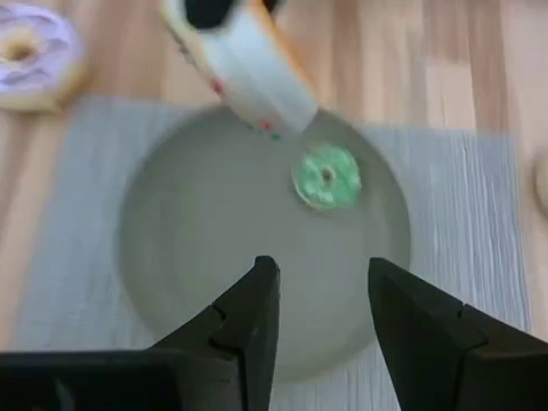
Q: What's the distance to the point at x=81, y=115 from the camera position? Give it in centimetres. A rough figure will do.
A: 29 centimetres
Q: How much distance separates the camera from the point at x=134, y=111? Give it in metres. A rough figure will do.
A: 0.29 metres
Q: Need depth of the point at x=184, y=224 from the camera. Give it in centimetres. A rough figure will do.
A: 26 centimetres
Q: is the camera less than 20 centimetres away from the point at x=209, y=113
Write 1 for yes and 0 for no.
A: 0
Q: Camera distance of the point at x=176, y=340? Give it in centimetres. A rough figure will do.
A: 6 centimetres
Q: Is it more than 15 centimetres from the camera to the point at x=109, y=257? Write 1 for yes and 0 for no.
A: 1
